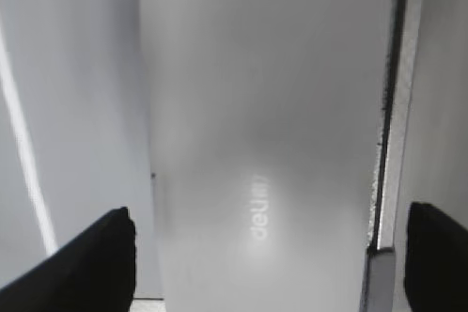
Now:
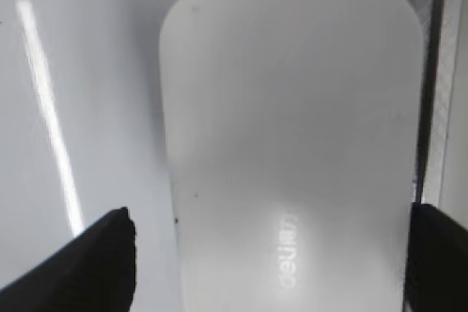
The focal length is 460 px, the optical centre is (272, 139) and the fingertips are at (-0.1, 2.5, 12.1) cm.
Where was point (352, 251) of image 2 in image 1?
[322, 203]
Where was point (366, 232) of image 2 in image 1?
[334, 187]
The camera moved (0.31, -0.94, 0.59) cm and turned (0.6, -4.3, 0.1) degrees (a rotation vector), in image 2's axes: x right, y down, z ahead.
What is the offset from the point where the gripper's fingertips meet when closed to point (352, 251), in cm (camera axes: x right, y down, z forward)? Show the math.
Same point in image 1: (322, 203)
Lens distortion: small
Without the rotation = (322, 203) rotated by (-0.6, 4.3, -0.1) degrees = (358, 209)
Shift in y = 209 - 251 = -42 px
Pixels from centre = 209 - 139 = 70 px
Depth = (focal length * move down - pixels from centre * move ahead) / shift = (460 * (-0.94) - 70 * 0.59) / (-42) = (-432.4 - 41.3) / (-42) = -473.7 / (-42) = 11.3 cm
Right of the camera = (x - centre x) * depth / focal length = (352 - 272) * 11.3 / 460 = 2.0 cm
Down from the camera = (y - centre y) * depth / focal length = (251 - 139) * 11.3 / 460 = 2.8 cm
Offset = (right, down, depth) - fingertips = (2.0, 2.8, 11.3) - (-0.1, 2.5, 12.1) = (2.1, 0.3, -0.8) cm
Between the fingers? maybe
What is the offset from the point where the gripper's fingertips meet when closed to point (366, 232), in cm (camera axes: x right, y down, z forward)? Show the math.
Same point in image 1: (334, 187)
Lens distortion: small
Without the rotation = (334, 187) rotated by (-0.6, 4.3, -0.1) degrees = (370, 192)
Shift in y = 192 - 232 = -40 px
Pixels from centre = 192 - 139 = 53 px
Depth = (focal length * move down - pixels from centre * move ahead) / shift = (460 * (-0.94) - 53 * 0.59) / (-40) = (-432.4 - 31.27) / (-40) = -463.67 / (-40) = 11.6 cm
Right of the camera = (x - centre x) * depth / focal length = (366 - 272) * 11.6 / 460 = 2.4 cm
Down from the camera = (y - centre y) * depth / focal length = (232 - 139) * 11.6 / 460 = 2.3 cm
Offset = (right, down, depth) - fingertips = (2.4, 2.3, 11.6) - (-0.1, 2.5, 12.1) = (2.5, -0.2, -0.5) cm
Between the fingers? maybe
